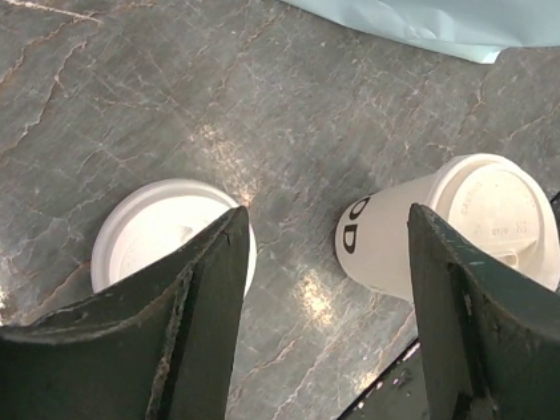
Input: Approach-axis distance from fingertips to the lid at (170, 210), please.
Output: 7.2 cm
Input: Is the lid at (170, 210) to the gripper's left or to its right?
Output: left
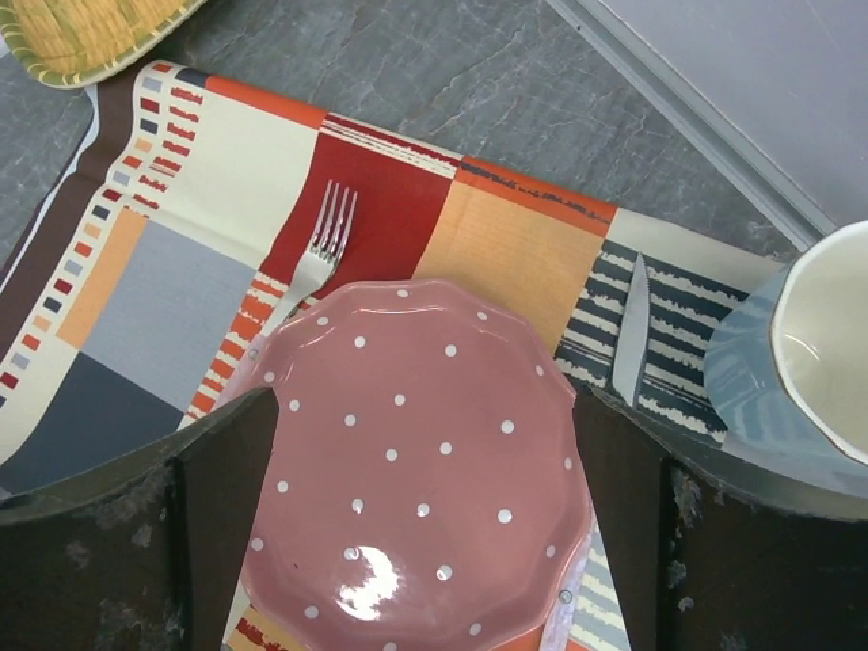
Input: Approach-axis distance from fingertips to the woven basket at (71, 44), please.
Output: 32.6 cm
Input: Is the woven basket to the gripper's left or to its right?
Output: left
